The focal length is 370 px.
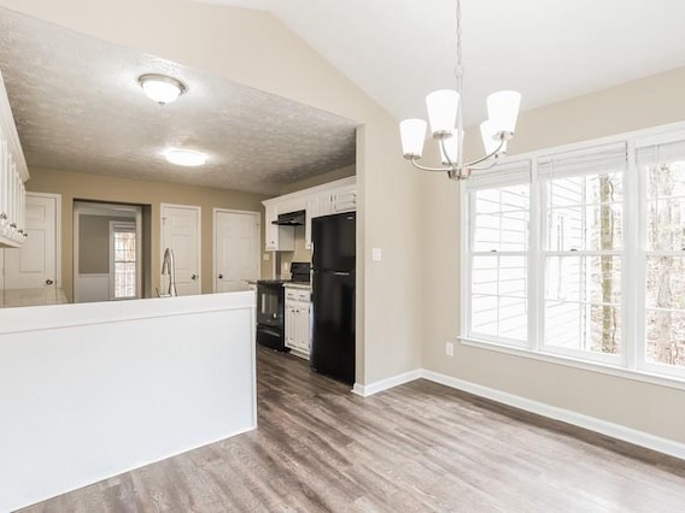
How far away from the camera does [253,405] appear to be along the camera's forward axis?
115 inches

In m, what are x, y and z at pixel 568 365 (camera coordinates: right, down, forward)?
(1.85, 0.89, 2.94)

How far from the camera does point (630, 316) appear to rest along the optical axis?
8.75ft

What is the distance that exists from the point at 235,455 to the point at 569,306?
2837mm

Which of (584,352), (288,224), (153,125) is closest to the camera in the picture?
(584,352)

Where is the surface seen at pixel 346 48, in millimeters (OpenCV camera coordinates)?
(39, -1713, 3032)

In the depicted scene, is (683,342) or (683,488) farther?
(683,342)

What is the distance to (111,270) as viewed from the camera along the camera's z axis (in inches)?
322

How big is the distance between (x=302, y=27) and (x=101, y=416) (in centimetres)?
308

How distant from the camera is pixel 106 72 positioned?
8.46 ft

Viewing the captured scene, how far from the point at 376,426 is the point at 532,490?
3.82 ft

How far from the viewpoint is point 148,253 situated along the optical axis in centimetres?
599

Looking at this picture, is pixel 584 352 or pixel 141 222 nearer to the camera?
pixel 584 352

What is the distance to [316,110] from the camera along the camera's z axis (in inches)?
125

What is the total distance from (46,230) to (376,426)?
5016mm

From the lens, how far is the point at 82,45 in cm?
226

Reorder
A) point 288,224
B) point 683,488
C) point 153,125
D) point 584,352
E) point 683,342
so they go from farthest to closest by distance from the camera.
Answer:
point 288,224 → point 153,125 → point 584,352 → point 683,342 → point 683,488

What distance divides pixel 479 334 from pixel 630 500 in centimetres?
175

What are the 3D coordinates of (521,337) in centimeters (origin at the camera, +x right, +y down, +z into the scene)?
(165, 75, 333)

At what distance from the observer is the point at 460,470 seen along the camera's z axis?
2296mm

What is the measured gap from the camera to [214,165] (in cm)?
499

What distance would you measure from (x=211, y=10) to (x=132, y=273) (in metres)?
7.29

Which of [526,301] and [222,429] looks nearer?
[222,429]
